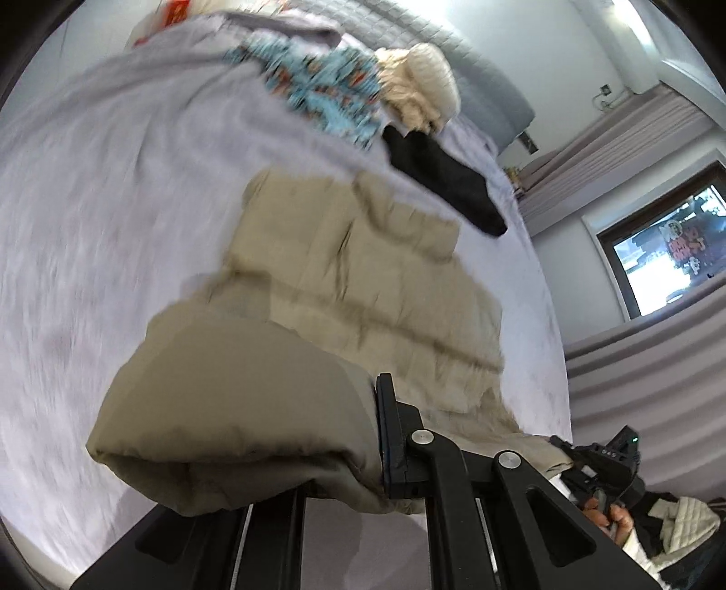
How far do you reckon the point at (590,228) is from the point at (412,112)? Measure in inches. 56.5 inches
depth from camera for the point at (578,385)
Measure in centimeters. 110.6 centimeters
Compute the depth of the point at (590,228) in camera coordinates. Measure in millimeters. 1375 millimeters
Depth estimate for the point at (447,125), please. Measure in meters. 1.144 meters
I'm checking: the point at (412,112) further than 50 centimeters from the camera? yep
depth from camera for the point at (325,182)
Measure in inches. 17.2 inches
